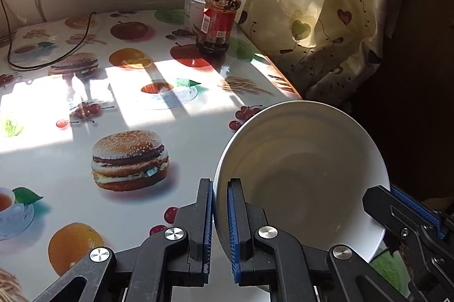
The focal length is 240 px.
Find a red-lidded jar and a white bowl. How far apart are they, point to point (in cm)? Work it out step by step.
Red-lidded jar: at (220, 18), depth ≈ 39.0 cm
White bowl: at (301, 179), depth ≈ 15.7 cm
Offset in the image plane ≈ 22.9 cm
Depth offset = 39.0 - 15.7 = 23.3 cm
Distance = √(offset in the image plane² + depth offset²) = √(22.9² + 23.3²) = 32.7 cm
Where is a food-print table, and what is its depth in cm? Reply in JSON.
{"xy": [62, 159], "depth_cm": 24.5}
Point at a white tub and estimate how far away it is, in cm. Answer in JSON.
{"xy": [193, 7], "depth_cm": 44.1}
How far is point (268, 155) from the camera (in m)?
0.152
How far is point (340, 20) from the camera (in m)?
0.557
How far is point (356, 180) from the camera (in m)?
0.138
